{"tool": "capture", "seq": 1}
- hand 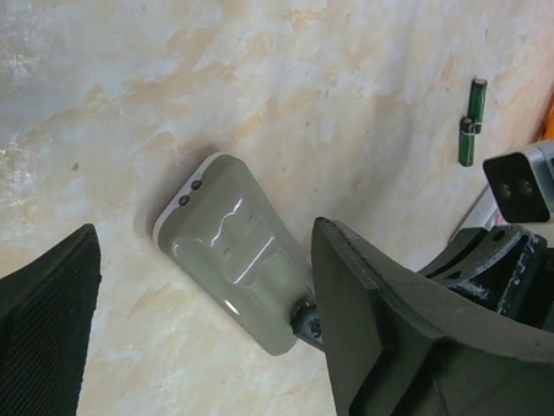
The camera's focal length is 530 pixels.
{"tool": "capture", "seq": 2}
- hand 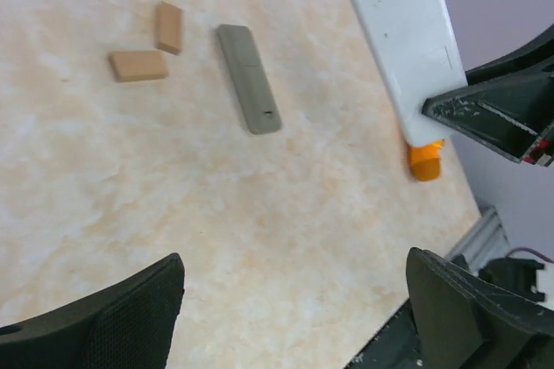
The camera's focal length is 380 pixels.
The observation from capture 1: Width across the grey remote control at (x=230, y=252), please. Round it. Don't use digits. two inches
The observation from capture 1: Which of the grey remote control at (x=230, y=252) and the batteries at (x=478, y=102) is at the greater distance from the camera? the batteries
